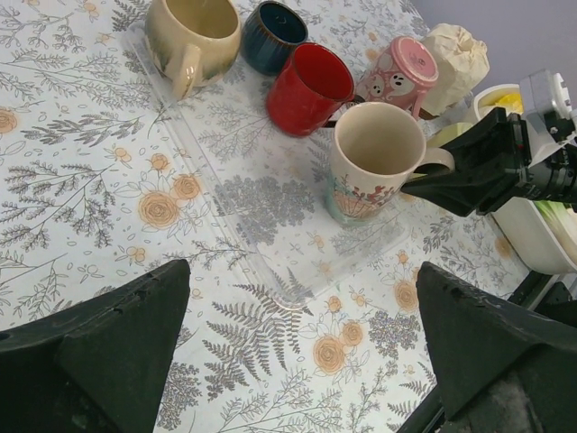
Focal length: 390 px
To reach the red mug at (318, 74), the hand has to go right.
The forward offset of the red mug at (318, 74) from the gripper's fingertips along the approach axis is 396 mm.
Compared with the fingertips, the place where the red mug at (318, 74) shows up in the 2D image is higher.
